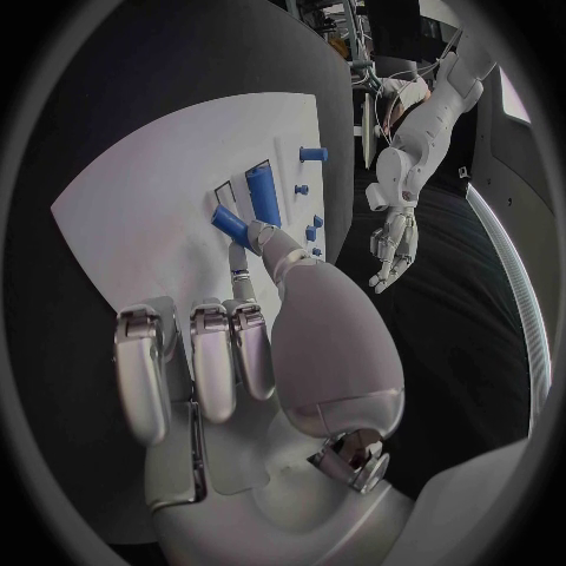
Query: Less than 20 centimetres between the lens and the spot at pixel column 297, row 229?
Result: No.
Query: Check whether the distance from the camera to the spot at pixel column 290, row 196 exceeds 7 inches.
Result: Yes.
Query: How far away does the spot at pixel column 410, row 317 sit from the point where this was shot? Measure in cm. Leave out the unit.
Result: 69.2
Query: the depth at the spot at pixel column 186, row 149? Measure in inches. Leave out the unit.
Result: 4.2
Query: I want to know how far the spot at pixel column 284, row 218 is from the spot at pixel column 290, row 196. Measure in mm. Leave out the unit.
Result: 31
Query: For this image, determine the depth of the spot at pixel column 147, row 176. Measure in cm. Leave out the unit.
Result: 8.7
